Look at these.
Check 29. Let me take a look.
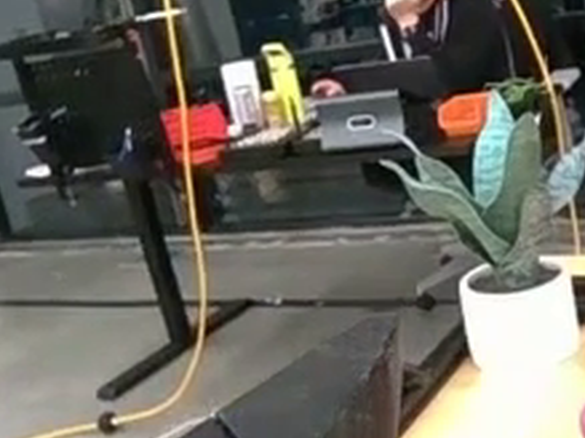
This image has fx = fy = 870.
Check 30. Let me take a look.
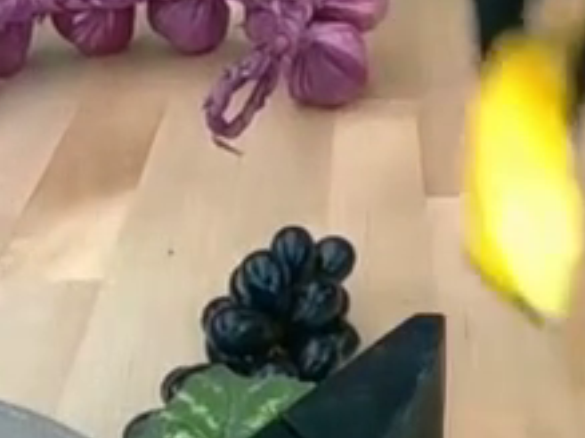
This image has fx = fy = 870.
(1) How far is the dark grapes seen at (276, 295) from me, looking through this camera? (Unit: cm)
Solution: Roughly 31.2 cm
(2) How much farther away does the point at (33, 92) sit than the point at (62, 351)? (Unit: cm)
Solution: Roughly 19.4 cm
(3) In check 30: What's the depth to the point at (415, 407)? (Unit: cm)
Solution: Roughly 8.3 cm
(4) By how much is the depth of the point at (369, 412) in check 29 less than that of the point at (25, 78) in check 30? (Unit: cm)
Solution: 50.6 cm
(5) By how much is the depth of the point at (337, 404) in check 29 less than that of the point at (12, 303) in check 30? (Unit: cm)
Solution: 33.3 cm
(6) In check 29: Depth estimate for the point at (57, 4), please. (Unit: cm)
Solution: Roughly 508.9 cm
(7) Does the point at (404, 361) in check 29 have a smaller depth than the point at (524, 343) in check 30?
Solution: No
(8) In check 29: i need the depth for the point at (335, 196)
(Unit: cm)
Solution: Roughly 447.0 cm
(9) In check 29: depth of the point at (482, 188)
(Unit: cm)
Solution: Roughly 76.4 cm
